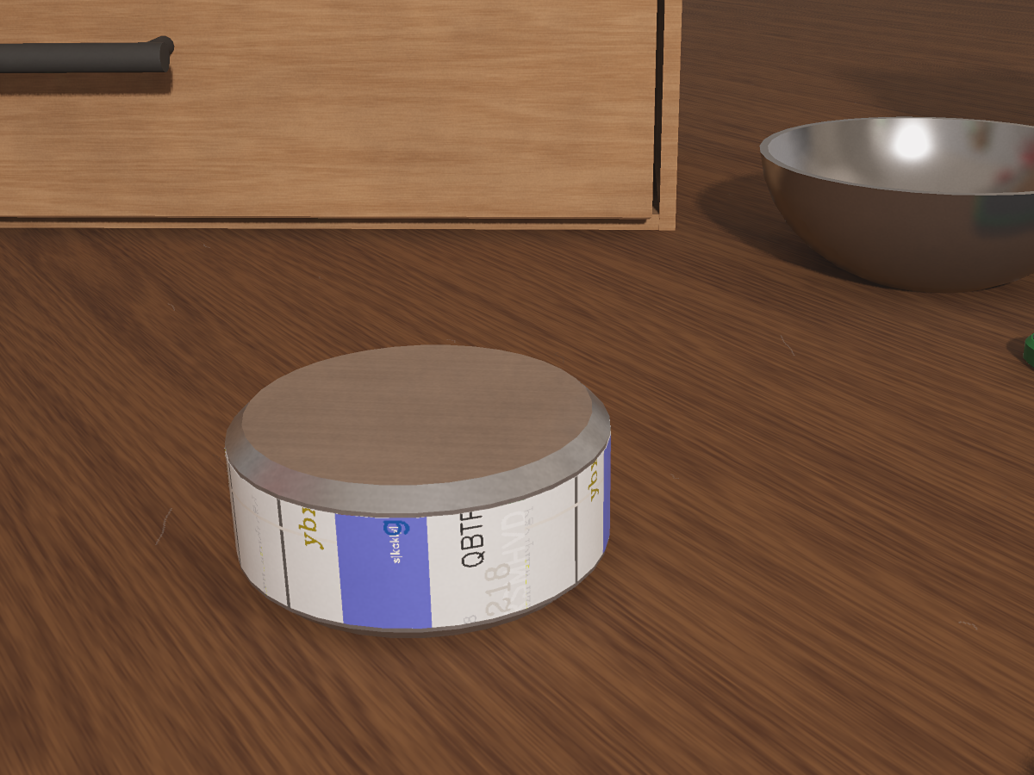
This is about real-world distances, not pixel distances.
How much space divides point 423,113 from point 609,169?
0.077m

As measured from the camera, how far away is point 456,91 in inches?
20.34

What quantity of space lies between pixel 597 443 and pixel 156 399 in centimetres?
16.5

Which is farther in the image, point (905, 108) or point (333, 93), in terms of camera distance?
point (905, 108)

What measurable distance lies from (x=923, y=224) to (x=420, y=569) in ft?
0.790

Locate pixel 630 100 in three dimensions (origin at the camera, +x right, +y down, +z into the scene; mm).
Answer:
(44, -113, 513)

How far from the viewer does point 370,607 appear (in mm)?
261

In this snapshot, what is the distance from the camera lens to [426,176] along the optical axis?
0.531m

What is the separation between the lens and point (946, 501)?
0.319m

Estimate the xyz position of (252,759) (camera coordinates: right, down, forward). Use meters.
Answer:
(-0.047, 0.066, 0.233)

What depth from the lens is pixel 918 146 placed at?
1.734ft

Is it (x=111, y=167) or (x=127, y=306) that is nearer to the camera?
(x=127, y=306)

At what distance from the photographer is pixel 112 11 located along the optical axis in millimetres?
515

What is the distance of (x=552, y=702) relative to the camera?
0.247 m

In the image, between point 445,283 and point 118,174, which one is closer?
point 445,283

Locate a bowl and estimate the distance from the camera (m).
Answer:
[908,220], 0.424 m

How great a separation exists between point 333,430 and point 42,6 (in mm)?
322

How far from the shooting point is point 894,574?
0.288 m
